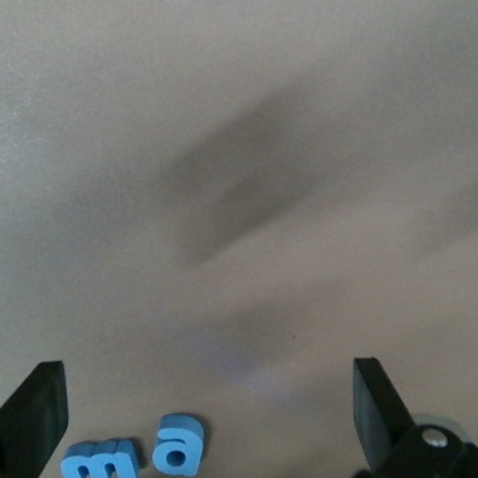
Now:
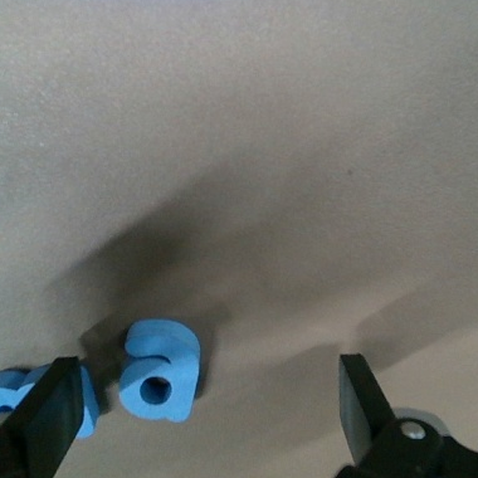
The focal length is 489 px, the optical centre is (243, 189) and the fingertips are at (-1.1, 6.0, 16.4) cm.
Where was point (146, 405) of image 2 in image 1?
[169, 466]
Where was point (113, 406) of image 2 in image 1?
[148, 465]
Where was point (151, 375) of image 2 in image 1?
[173, 449]
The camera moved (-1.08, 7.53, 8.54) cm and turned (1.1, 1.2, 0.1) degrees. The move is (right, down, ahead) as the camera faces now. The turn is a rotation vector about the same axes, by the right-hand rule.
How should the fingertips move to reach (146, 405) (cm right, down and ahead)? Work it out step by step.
Match in image 1: (169, 466)
Lens distortion: small
With the camera's turn undone = (169, 466) rotated by (-1.1, -1.2, -0.1) degrees = (158, 480)
Shift in y = 480 - 405 = 75 px
Pixels from centre = 480 - 189 = 291 px
Depth = (focal length · move down - pixels from centre · move ahead) / shift = (489 · 7.53 - 291 · 8.54) / 75 = (3682.17 - 2485.14) / 75 = 1197.03 / 75 = 16.0 cm
Right of the camera = (x - centre x) · depth / focal length = (146 - 243) · 16.0 / 489 = -3.2 cm
Down from the camera = (y - centre y) · depth / focal length = (405 - 189) · 16.0 / 489 = 7.1 cm
Offset = (right, down, depth) - fingertips = (-3.2, 7.1, 16.0) - (-1.1, 6.0, 16.4) = (-2.1, 1.1, -0.4) cm
Between the fingers? maybe
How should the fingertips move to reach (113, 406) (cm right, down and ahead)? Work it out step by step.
Match in image 1: (148, 465)
Lens distortion: small
With the camera's turn undone = (148, 465) rotated by (-1.1, -1.2, -0.1) degrees = (137, 479)
Shift in y = 479 - 406 = 73 px
Pixels from centre = 479 - 189 = 290 px
Depth = (focal length · move down - pixels from centre · move ahead) / shift = (489 · 7.53 - 290 · 8.54) / 73 = (3682.17 - 2476.6) / 73 = 1205.57 / 73 = 16.5 cm
Right of the camera = (x - centre x) · depth / focal length = (113 - 243) · 16.5 / 489 = -4.4 cm
Down from the camera = (y - centre y) · depth / focal length = (406 - 189) · 16.5 / 489 = 7.3 cm
Offset = (right, down, depth) - fingertips = (-4.4, 7.3, 16.5) - (-1.1, 6.0, 16.4) = (-3.3, 1.3, 0.1) cm
Between the fingers? maybe
